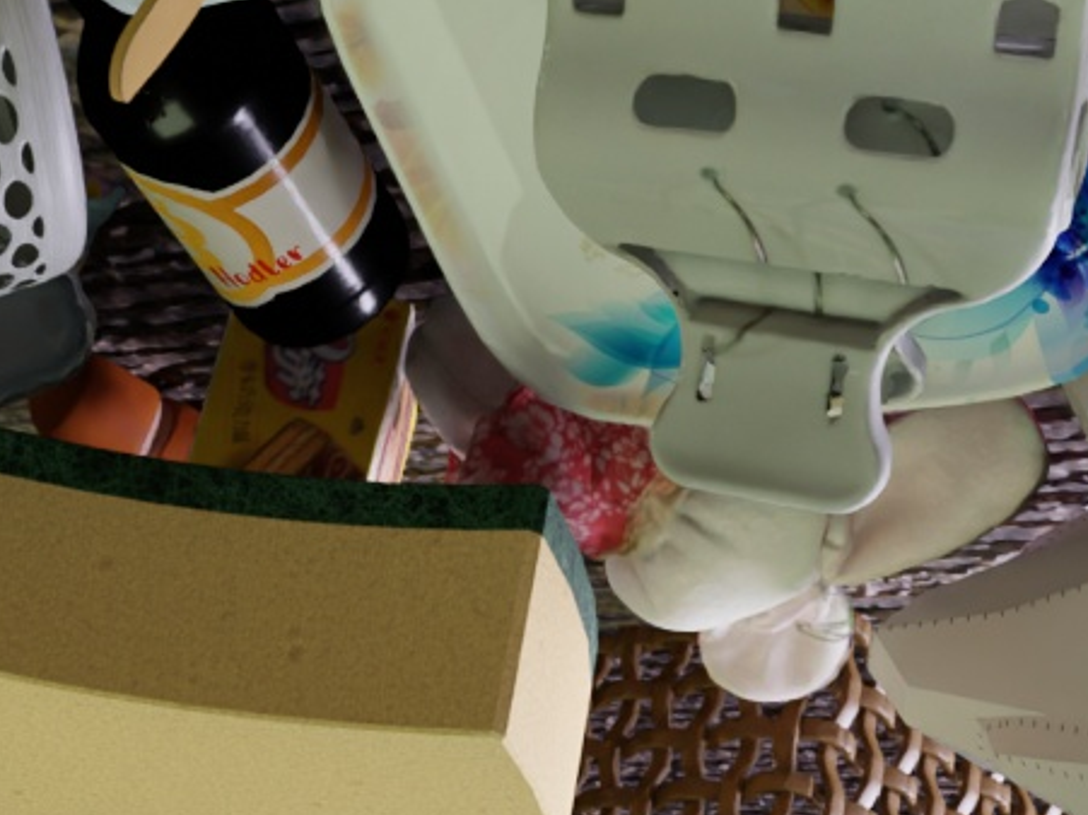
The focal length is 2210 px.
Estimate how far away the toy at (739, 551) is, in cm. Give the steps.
Edges: (406, 357), (1044, 475)
True size ≈ 21.1 cm
Size in the image = √((1044 − 406)² + (475 − 357)²) = 649 px
Depth = focal length × true size / size in the image = 2210 × 21.1 / 649 = 71.9 cm
